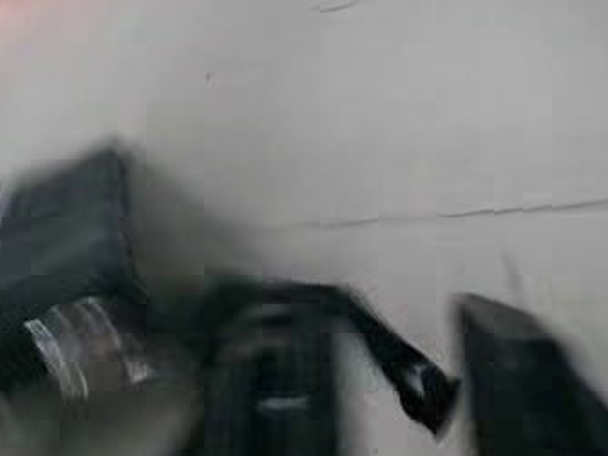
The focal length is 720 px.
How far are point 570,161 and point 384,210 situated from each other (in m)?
0.051

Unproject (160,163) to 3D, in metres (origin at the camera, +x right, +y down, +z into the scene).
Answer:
(-0.045, -0.020, 0.227)

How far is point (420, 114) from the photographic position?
0.213 metres

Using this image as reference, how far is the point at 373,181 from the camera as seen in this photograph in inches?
7.99

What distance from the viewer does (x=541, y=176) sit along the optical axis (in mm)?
189

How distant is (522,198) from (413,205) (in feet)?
0.093

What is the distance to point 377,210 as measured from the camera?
19.6cm

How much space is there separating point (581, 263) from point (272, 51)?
12.9 centimetres

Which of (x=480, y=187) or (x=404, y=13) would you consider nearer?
(x=480, y=187)

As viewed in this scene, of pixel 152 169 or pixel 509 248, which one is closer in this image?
pixel 509 248

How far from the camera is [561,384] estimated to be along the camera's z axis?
7.3 centimetres

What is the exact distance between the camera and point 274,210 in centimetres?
20.5

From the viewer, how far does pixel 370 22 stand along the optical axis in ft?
0.796

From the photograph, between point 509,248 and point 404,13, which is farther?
point 404,13

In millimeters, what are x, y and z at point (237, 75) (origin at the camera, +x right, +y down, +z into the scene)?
(-22, -52, 244)

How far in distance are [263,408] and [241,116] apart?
0.173 meters

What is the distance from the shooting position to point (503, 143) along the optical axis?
199 millimetres
